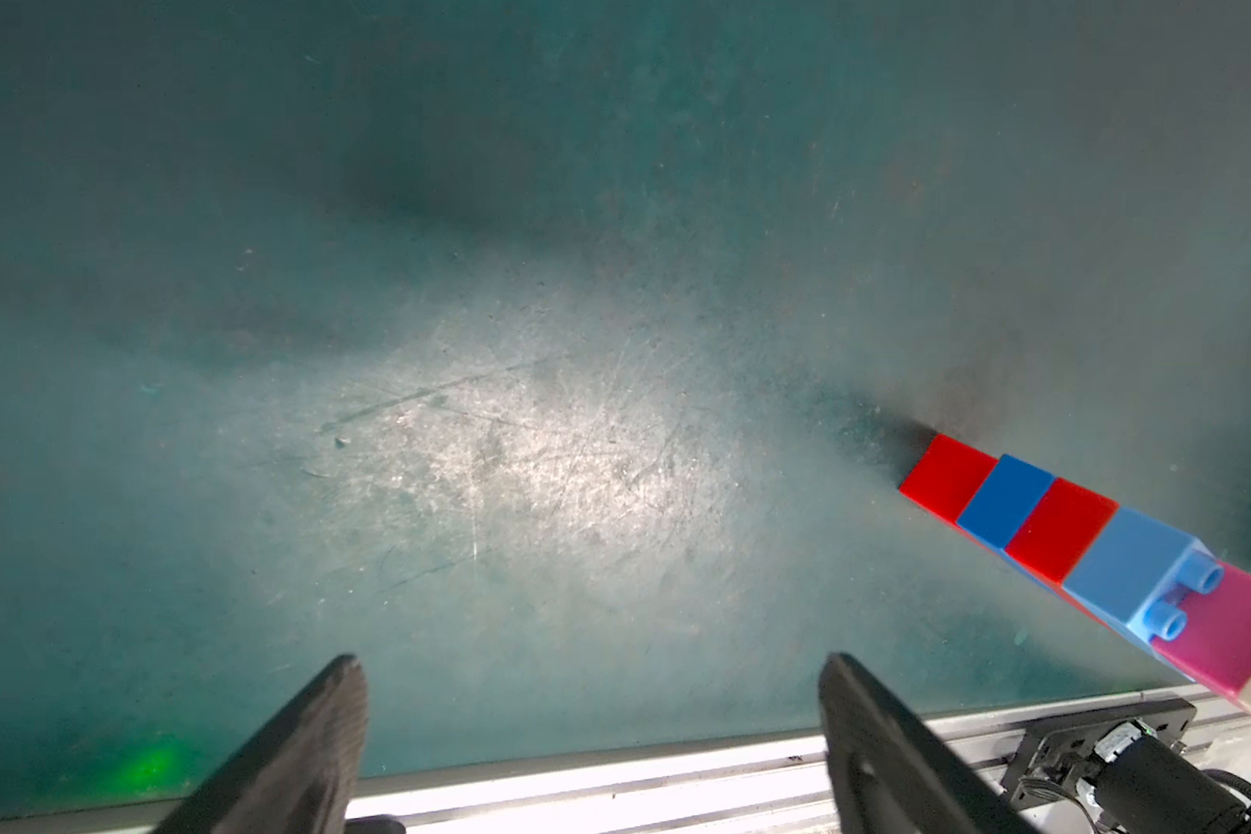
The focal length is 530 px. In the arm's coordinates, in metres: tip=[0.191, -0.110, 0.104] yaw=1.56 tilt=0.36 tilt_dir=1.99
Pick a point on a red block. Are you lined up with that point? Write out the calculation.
Red block: at (952, 471)
Where the gripper would land: (504, 469)
Gap right in the image ≈ 0.188 m
Gap up in the image ≈ -0.022 m
Image right, in the arm's axes = (cos(yaw), sin(yaw)) = (cos(1.56), sin(1.56)) = (0.011, 1.000)
Image up, in the arm's axes = (-sin(yaw), cos(yaw)) = (-1.000, 0.011)
Move = gap right × image right + gap up × image up = 0.188 × (0.011, 1.000) + (-0.022) × (-1.000, 0.011) = (0.024, 0.188) m
New position = tip + move = (0.191, -0.110) + (0.024, 0.188) = (0.215, 0.078) m
Length of the move = √(0.024² + 0.188²) = 0.190 m
Lined up (within 0.02 m)? 0.190 ≥ 0.02, so no
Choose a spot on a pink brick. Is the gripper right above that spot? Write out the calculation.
Pink brick: at (1219, 624)
Where the gripper would land: (504, 469)
Gap right in the image ≈ 0.187 m
Gap up in the image ≈ -0.028 m
Image right, in the arm's axes = (cos(yaw), sin(yaw)) = (cos(1.56), sin(1.56)) = (0.011, 1.000)
Image up, in the arm's axes = (-sin(yaw), cos(yaw)) = (-1.000, 0.011)
Move = gap right × image right + gap up × image up = 0.187 × (0.011, 1.000) + (-0.028) × (-1.000, 0.011) = (0.030, 0.187) m
New position = tip + move = (0.191, -0.110) + (0.030, 0.187) = (0.221, 0.077) m
Length of the move = √(0.030² + 0.187²) = 0.189 m
Lined up (within 0.02 m)? 0.189 ≥ 0.02, so no
